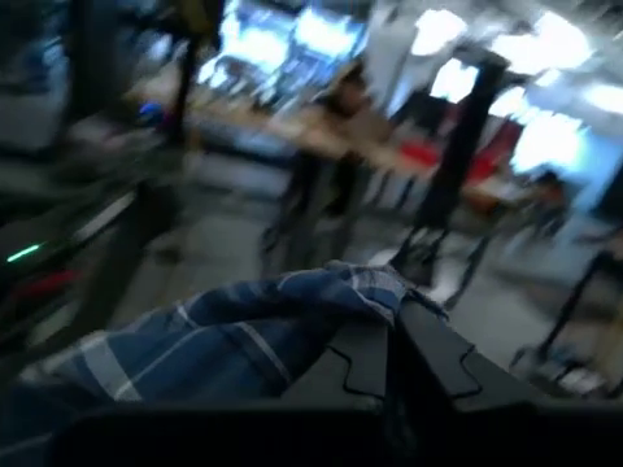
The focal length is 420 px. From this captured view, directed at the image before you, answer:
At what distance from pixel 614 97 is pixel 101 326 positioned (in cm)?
389.6

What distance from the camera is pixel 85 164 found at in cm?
102.9

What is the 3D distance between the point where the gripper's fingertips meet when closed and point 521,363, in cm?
288.8

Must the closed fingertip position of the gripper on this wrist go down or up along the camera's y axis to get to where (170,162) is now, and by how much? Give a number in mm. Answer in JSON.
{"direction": "up", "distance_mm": 206}

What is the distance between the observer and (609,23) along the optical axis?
3.033 m

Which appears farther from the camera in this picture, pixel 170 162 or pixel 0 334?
pixel 170 162

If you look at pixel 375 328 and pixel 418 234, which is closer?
pixel 375 328

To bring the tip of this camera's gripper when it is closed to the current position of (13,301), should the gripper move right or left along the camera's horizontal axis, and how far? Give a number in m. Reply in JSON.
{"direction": "left", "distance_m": 0.289}

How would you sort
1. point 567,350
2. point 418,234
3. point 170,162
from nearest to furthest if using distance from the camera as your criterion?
point 170,162, point 418,234, point 567,350

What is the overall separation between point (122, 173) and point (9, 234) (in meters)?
0.621

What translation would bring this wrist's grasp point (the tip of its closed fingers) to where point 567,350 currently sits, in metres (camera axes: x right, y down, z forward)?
(1.576, 0.713, 2.377)

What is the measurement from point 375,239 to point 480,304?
1210 millimetres

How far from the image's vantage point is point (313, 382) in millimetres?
61

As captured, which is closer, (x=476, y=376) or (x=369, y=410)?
(x=369, y=410)

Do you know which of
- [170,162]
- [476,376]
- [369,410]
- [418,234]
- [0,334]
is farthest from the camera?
[418,234]

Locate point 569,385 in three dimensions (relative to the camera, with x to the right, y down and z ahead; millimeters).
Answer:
(1417, 840, 2192)

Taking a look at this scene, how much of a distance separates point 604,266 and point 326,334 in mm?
2391

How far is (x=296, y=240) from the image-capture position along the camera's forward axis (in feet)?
8.888

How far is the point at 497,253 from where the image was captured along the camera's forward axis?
3935mm

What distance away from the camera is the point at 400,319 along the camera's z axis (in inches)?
3.36

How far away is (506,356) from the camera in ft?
8.797

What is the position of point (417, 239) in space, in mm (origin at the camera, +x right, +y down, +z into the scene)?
(453, 25, 1770)

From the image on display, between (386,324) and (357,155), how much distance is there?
2.338 meters

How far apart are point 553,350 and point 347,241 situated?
4.849 feet

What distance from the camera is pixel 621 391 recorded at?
210.4 cm

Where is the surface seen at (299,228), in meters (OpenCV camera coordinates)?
(-0.071, -0.028, 2.677)

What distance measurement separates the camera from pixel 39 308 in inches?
16.67
